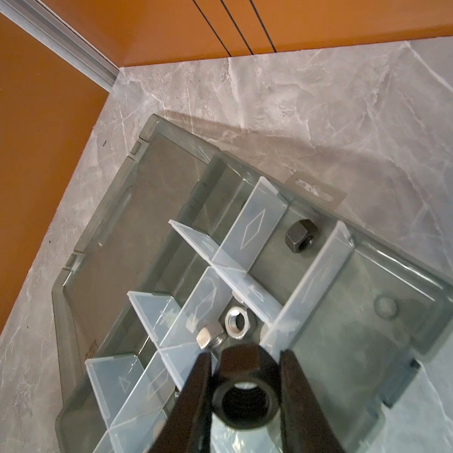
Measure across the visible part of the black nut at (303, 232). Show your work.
Actual span ≈ 2.6 cm
Endpoints: (288, 246), (314, 224)
Span in pixels = √((314 − 288)² + (246 − 224)²) = 34 px
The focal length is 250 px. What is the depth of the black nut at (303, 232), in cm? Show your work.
Depth = focal length × actual span / span in pixels = 250 × 2.6 / 34 = 19.1 cm
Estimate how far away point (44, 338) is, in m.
0.392
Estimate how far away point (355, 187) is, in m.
0.207
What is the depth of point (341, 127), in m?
0.227
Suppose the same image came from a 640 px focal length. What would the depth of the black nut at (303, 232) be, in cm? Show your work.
Depth = focal length × actual span / span in pixels = 640 × 2.6 / 34 = 48.9 cm
